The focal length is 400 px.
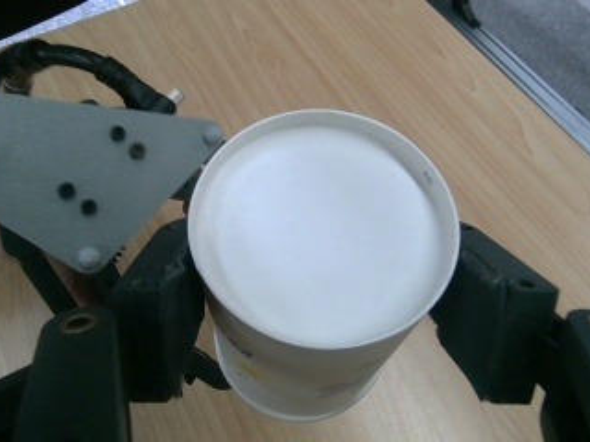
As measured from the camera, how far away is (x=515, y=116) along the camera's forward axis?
39.1 cm

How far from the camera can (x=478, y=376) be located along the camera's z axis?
8.0cm

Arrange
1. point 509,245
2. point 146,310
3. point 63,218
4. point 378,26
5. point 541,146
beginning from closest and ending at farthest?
point 146,310 → point 63,218 → point 509,245 → point 541,146 → point 378,26

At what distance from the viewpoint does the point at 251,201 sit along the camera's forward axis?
0.266 ft

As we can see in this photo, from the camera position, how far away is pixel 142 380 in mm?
71

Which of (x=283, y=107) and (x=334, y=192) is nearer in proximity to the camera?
(x=334, y=192)

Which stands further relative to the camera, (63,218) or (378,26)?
(378,26)

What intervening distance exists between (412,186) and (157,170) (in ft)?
0.268

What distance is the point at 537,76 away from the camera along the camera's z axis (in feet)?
4.086

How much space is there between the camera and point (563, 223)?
34.3cm

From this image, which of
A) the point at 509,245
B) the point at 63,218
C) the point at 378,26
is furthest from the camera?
the point at 378,26

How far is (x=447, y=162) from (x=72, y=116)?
1.061 ft

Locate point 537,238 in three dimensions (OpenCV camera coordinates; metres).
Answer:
(0.199, 0.014, 0.336)

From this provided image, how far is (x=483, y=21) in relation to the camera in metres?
1.377

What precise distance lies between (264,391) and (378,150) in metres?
0.064

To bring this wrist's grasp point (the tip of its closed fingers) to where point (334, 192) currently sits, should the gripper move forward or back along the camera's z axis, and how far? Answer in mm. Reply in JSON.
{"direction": "back", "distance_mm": 30}

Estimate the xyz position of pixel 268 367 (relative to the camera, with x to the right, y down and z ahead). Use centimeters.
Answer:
(-0.6, 3.0, 8.2)

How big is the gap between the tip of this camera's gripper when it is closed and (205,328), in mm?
209

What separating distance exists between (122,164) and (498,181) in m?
0.332

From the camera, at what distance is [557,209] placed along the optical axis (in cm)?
34.9

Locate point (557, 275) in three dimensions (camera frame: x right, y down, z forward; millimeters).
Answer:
(207, 43, 323)

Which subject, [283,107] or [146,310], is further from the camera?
[283,107]

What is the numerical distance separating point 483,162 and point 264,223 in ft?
1.120

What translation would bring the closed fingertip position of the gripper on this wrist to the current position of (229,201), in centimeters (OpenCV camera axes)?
(-1.7, -1.0, -3.2)

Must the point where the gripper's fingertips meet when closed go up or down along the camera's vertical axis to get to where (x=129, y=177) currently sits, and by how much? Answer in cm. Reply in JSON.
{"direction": "up", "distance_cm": 2.0}

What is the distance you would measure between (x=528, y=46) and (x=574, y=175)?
3.969 ft

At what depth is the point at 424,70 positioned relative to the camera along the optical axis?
16.29 inches
